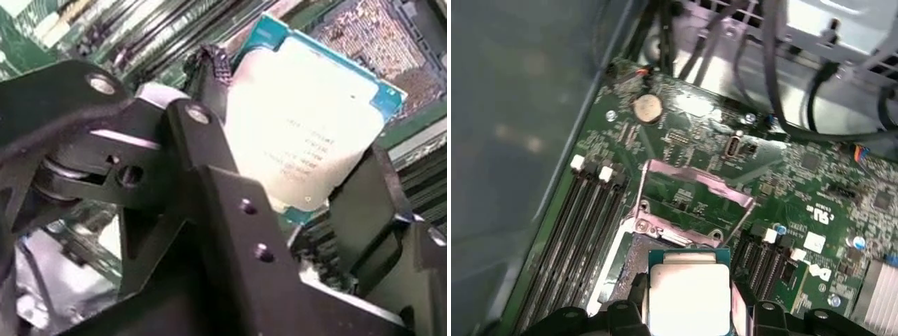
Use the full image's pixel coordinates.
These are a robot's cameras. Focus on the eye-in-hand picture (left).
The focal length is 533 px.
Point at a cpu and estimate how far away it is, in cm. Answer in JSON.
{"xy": [313, 125], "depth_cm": 14.9}
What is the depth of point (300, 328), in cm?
7.1
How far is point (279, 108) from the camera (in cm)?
14.6
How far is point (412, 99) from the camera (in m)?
0.187
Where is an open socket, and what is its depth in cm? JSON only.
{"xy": [391, 29], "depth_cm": 17.3}
